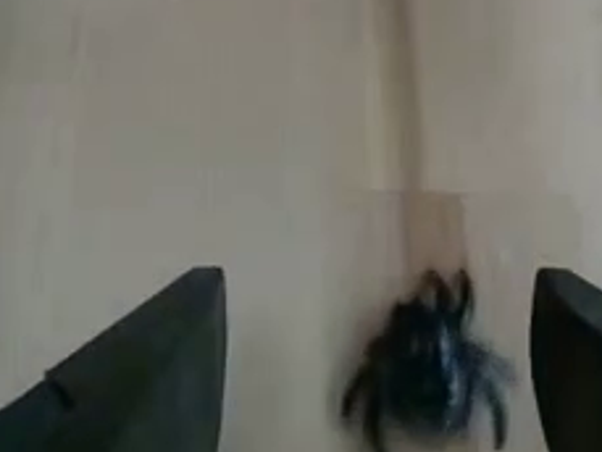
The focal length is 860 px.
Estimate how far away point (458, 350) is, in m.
0.135
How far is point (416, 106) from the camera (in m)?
0.152
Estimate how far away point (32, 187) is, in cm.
14.3
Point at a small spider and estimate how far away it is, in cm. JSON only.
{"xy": [435, 371], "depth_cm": 13.3}
